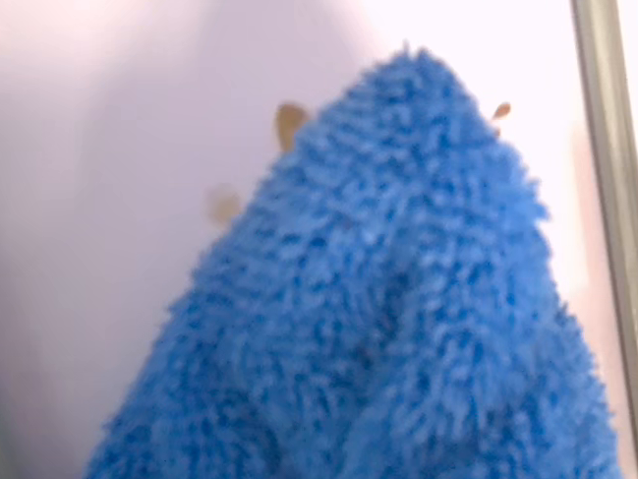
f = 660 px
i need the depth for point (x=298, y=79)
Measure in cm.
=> 9.4
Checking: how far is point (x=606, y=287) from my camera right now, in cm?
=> 11.6
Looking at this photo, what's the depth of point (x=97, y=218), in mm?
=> 91
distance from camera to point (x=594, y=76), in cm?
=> 10.6
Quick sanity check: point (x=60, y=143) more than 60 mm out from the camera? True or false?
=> True.
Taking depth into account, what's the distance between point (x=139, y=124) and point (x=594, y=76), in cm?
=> 7.2
